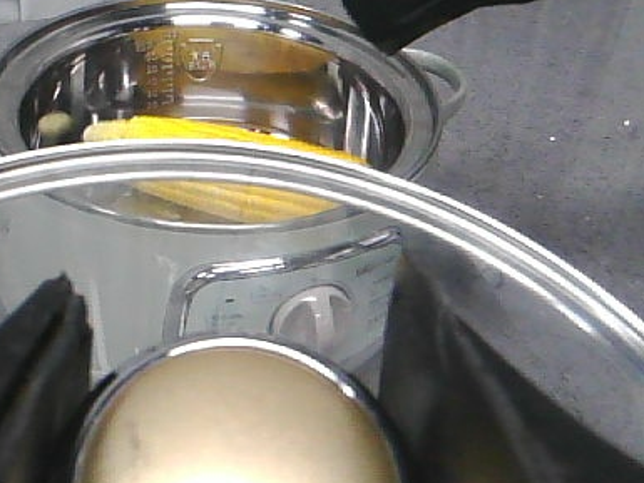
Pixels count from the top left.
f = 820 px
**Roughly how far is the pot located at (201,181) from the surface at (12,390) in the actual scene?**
Best guess: 11.5 centimeters.

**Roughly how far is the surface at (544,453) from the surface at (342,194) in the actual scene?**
Best guess: 11.5 centimeters.

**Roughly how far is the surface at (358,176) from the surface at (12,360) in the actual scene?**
Best guess: 11.6 centimeters.

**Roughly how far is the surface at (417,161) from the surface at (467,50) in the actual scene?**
Best guess: 43.7 centimeters.

